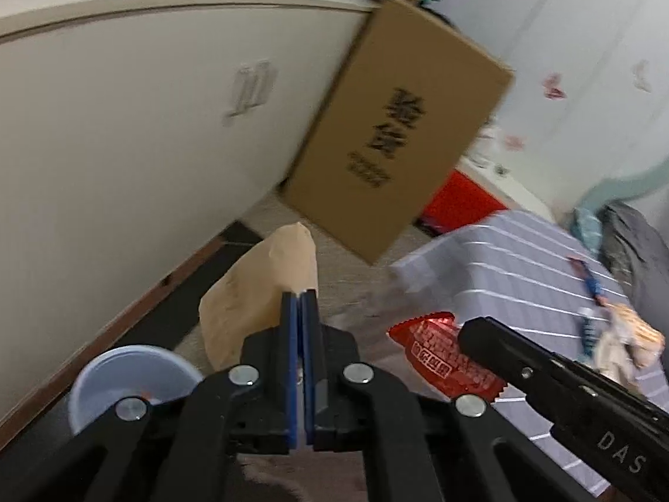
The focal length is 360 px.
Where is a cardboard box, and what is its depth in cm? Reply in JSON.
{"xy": [415, 91], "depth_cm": 95.0}
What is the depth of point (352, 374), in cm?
7.8
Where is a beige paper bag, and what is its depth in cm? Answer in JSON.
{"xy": [240, 305], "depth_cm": 14.1}
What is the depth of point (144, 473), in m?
0.053
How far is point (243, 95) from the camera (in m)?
0.650
